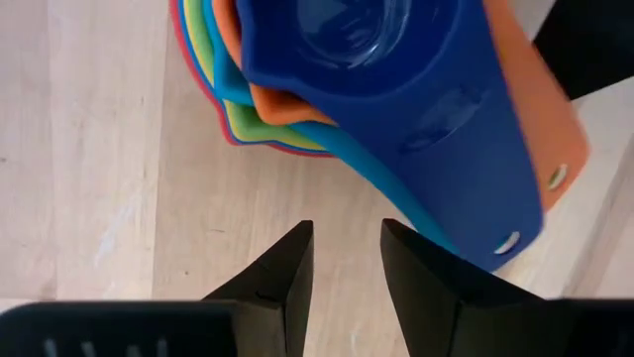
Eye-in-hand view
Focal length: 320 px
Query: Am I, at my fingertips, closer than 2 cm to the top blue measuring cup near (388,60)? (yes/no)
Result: no
